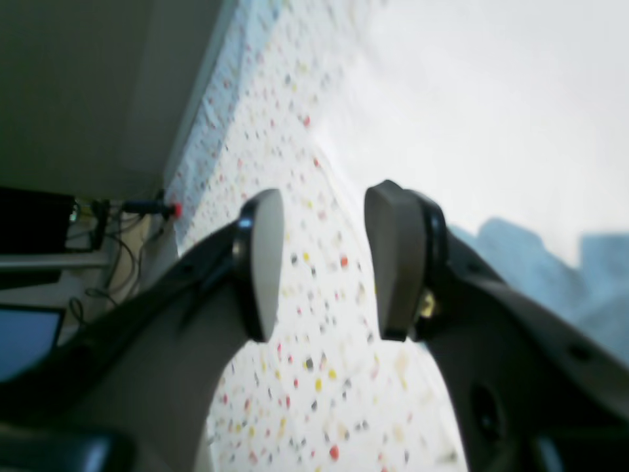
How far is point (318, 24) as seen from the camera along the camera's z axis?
405 mm

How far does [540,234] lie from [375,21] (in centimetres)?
24.8

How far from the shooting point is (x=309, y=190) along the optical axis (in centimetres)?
39.7

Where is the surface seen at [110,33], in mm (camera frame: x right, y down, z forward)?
(-345, -345, 628)

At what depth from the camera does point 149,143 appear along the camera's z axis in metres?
0.79

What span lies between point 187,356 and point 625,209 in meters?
0.21

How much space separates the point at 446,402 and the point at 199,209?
0.55m

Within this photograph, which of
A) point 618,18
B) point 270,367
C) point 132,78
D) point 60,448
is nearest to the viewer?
point 60,448

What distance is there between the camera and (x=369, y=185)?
32.1 cm

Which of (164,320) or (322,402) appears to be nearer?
(164,320)

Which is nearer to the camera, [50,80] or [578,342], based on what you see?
[578,342]

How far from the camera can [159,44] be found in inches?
26.24

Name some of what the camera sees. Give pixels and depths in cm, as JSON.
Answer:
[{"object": "T-shirt", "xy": [534, 132], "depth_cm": 20.6}]

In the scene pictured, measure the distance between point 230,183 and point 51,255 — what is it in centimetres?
92.0

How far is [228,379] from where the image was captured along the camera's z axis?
0.52 m

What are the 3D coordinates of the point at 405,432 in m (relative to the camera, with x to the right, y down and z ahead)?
(0.070, 0.151, 0.265)

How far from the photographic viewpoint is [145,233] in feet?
3.20

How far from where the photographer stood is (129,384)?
60 millimetres
